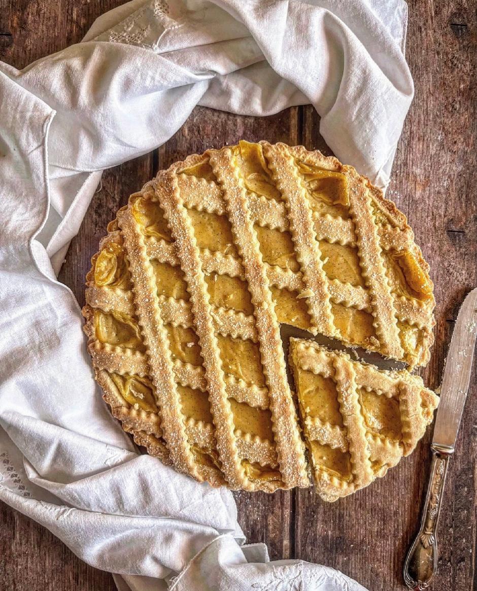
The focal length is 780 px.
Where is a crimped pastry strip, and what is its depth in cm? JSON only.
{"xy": [263, 321], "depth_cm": 56.2}
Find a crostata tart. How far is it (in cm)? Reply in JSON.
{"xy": [234, 307], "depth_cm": 57.0}
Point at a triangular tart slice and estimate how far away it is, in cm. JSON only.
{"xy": [355, 416], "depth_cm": 55.9}
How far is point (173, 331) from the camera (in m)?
0.569
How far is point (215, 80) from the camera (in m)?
0.600
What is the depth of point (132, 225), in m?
0.564
